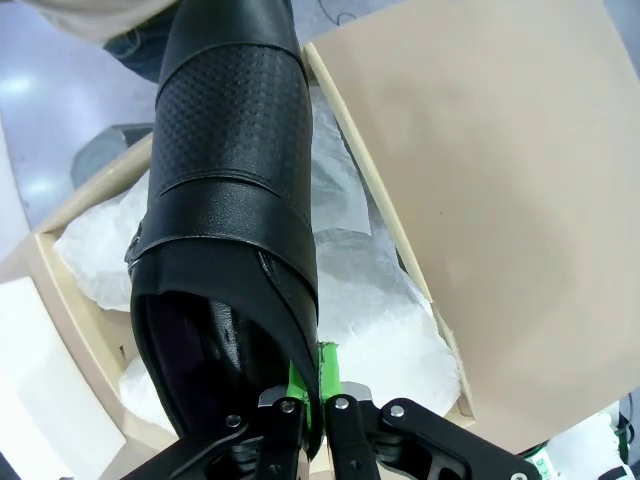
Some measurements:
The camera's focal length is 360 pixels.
Depth reading at pixel (555,227)?
Approximately 13.6 inches.
Which is at less depth: pixel (464,341) or the shoe at pixel (235,180)?
Going with the shoe at pixel (235,180).
Is pixel (374,24) more distant from the camera than 20 inches?
No.
I want to know how far pixel (585,372) is from the camera.
Depth: 14.8 inches.
Need depth of pixel (240,288) from the camera.
It's roughly 4.0 inches from the lens.
which of pixel (526,382) and pixel (281,14) does the camera see from farther away
Pixel (526,382), I'd say.
